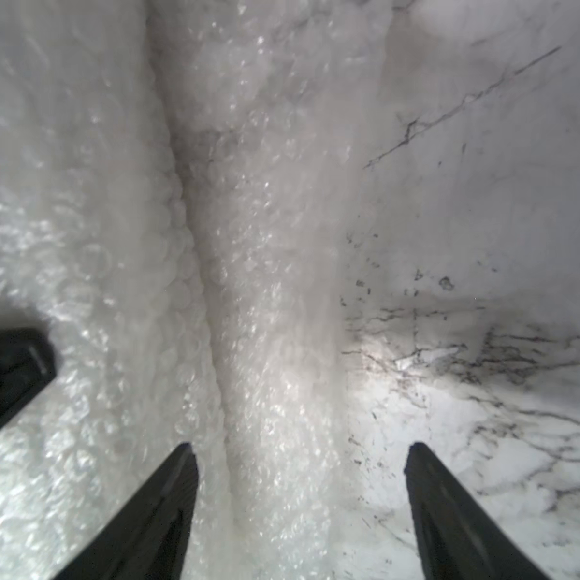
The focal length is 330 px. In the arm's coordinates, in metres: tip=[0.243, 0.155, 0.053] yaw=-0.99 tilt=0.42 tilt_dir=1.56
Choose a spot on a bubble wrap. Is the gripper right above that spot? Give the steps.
Bubble wrap: at (19, 210)
Going straight down, the gripper lands at: (341, 387)
Gap right in the image ≈ -0.071 m
Gap up in the image ≈ 0.068 m
Image right, in the arm's axes = (cos(yaw), sin(yaw)) = (cos(-0.99), sin(-0.99)) = (0.549, -0.836)
Image up, in the arm's axes = (-sin(yaw), cos(yaw)) = (0.836, 0.549)
Move = gap right * image right + gap up * image up = -0.071 * (0.549, -0.836) + 0.068 * (0.836, 0.549) = (0.018, 0.097) m
New position = tip + move = (0.243, 0.155) + (0.018, 0.097) = (0.261, 0.252) m
Distance to move = sqrt(0.018^2 + 0.097^2) = 0.099 m
Lined up (within 0.02 m)? 0.099 >= 0.02, so no
